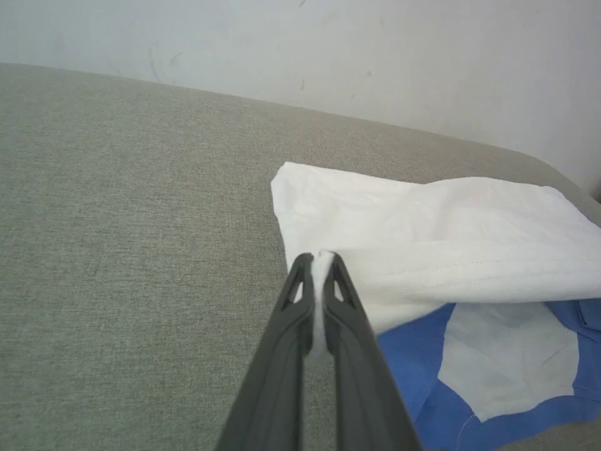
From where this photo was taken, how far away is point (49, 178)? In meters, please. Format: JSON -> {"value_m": 0.243}
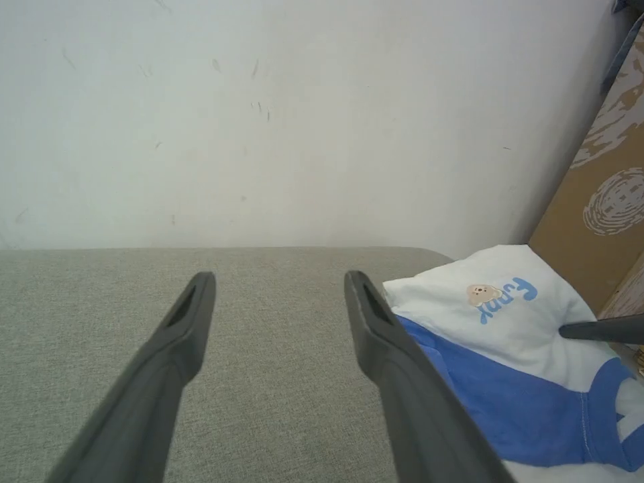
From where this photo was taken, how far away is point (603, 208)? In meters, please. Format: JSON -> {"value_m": 0.879}
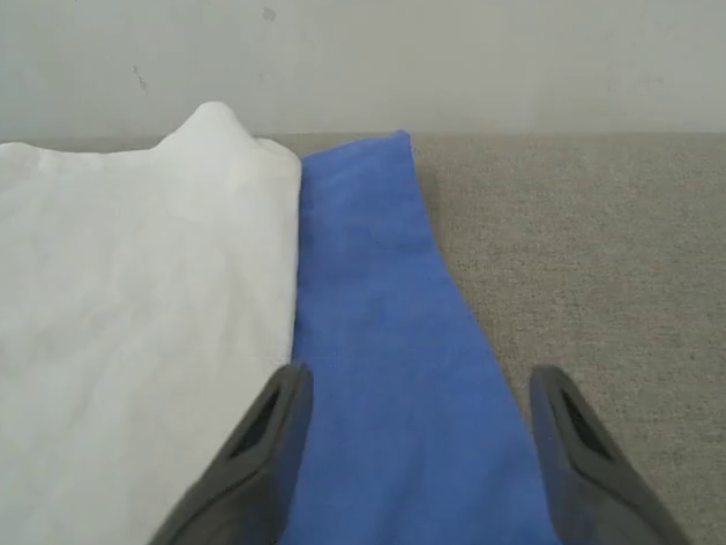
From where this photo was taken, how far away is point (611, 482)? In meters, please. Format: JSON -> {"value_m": 0.075}
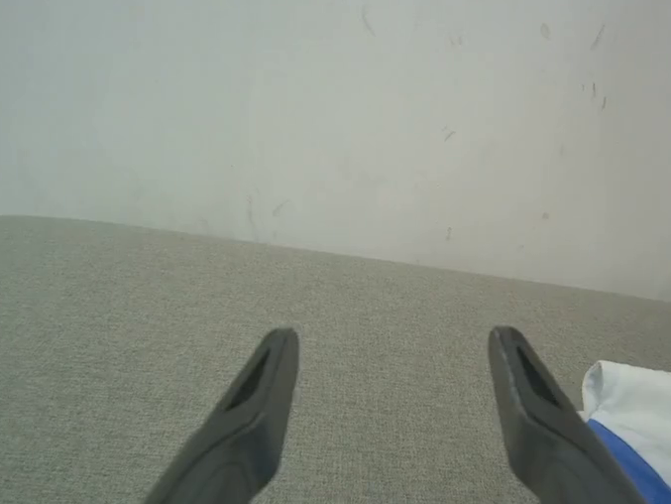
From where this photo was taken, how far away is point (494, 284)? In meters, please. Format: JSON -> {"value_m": 0.481}
